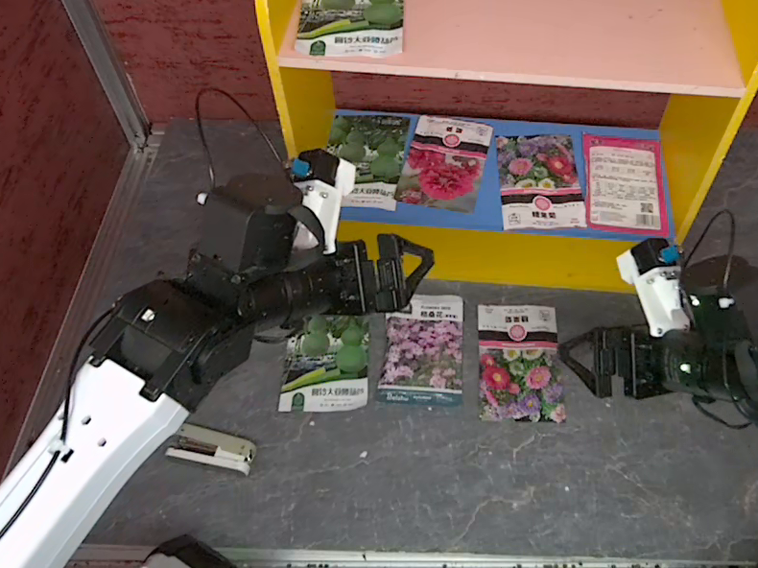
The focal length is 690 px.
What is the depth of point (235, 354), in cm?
49.6
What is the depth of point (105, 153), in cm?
117.4
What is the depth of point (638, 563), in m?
0.82
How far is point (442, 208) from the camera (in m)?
0.94
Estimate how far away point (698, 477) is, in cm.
85.9
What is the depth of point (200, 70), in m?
1.17
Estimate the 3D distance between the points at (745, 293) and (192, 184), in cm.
90.0
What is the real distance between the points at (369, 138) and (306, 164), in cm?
40.1
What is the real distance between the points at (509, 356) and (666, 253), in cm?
35.7
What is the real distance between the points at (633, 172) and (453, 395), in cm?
39.7
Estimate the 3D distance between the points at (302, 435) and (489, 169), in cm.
43.5
